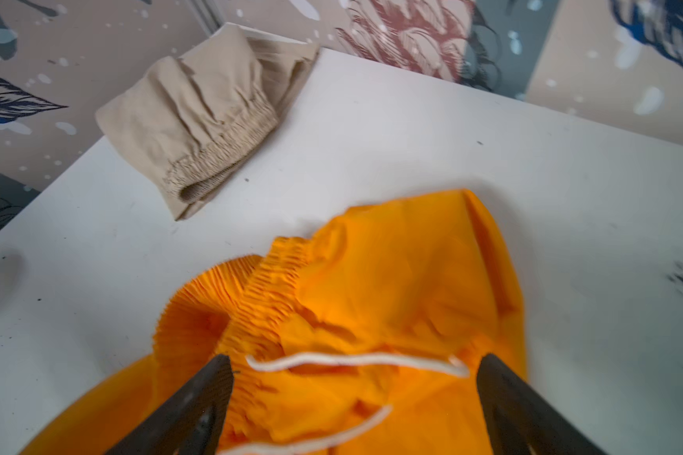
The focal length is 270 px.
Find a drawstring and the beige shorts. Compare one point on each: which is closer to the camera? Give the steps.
Drawstring: pixel (355, 361), depth ≈ 18.3 cm
Beige shorts: pixel (192, 118), depth ≈ 35.3 cm
Depths: 18.3 < 35.3
Closer: drawstring
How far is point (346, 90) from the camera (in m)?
0.40
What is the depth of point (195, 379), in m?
0.08
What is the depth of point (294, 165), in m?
0.36
